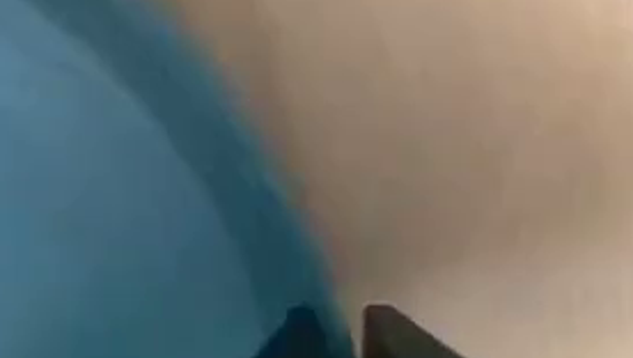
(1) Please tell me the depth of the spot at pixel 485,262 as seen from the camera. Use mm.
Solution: 113 mm
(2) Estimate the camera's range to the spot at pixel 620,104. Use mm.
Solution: 99 mm
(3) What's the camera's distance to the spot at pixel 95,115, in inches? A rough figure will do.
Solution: 4 in
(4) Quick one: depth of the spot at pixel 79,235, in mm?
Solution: 119 mm
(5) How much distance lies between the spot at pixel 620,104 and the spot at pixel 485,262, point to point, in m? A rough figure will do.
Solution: 0.03 m
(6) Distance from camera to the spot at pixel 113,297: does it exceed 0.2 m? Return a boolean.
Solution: False
